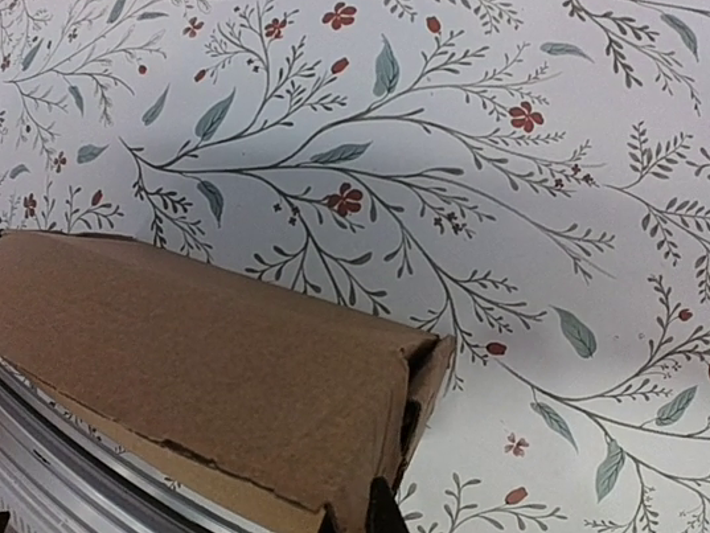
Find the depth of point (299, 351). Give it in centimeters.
Point (299, 351) sits about 10.9 cm away.
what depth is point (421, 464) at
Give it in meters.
That's 0.189 m.
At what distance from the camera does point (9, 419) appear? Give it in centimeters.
28.4 cm, roughly.
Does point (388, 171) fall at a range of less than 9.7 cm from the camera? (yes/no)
No.
